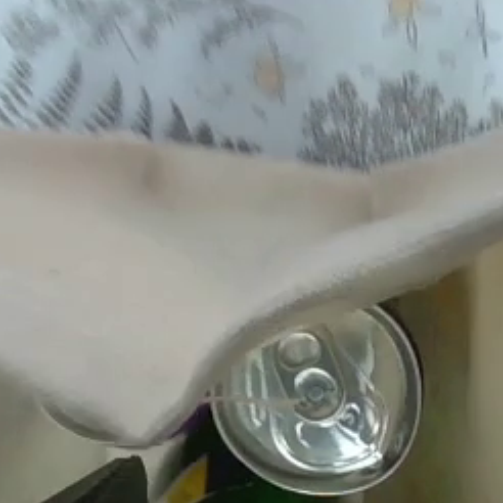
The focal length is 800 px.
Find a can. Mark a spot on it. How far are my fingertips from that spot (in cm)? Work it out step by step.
Where the fingertips would meet: pixel (330, 473), depth ≈ 14.9 cm
Can: pixel (319, 409), depth ≈ 20.3 cm
Ahead = object depth − fingertip depth = 20.3 − 14.9 = 5.4 cm
Right of the fingertips ≈ -0.3 cm
Down from the fingertips ≈ -0.9 cm
Distance = √(ahead² + right² + down²) = √(5.4² + (-0.3)² + (-0.9)²) = 5.5 cm
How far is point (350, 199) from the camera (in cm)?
31.8
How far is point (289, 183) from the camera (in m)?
0.33
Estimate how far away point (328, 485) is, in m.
0.21
